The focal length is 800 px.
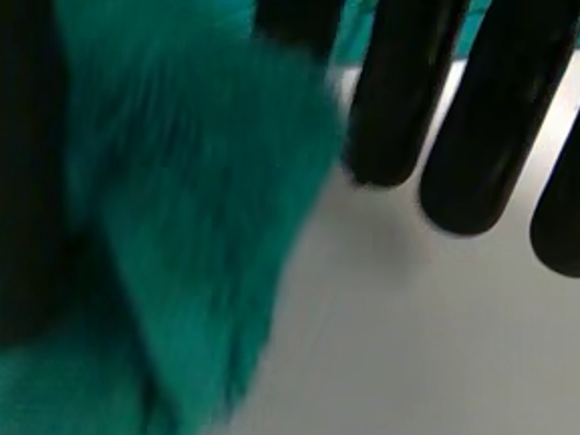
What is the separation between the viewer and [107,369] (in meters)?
0.10

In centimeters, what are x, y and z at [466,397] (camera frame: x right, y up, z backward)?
(2.6, -2.6, -11.3)

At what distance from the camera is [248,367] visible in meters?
0.11

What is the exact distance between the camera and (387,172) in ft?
0.44

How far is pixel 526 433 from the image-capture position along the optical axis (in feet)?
0.36

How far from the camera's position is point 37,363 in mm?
95

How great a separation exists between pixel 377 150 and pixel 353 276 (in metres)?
0.02

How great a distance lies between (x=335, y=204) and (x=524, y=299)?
0.04 metres

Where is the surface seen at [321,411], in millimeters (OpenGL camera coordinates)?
(4, -26, -104)

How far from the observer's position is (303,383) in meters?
0.11

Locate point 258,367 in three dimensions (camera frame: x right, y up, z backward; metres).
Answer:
(-0.004, -0.020, -0.107)

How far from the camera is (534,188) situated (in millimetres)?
171

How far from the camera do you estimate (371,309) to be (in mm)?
123

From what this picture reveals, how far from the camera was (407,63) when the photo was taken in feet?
0.43

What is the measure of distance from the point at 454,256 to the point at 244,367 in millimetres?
52

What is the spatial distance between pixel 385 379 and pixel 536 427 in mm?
23

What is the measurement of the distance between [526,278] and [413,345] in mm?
34
